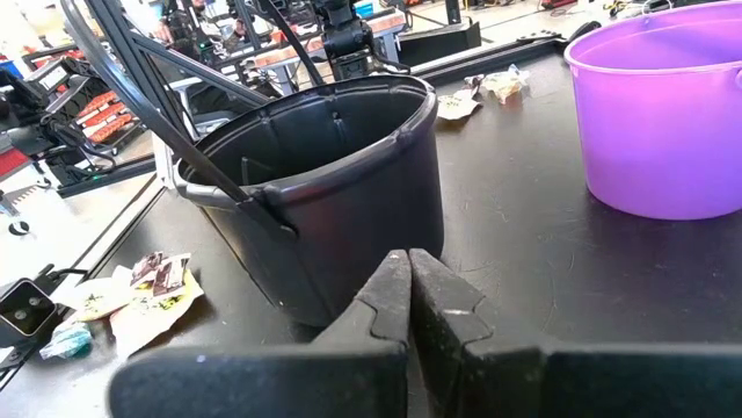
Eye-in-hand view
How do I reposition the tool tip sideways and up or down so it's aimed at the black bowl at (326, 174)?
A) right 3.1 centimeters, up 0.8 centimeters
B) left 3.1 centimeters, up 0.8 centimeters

B

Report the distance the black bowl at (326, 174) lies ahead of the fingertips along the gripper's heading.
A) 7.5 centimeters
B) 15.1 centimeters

A

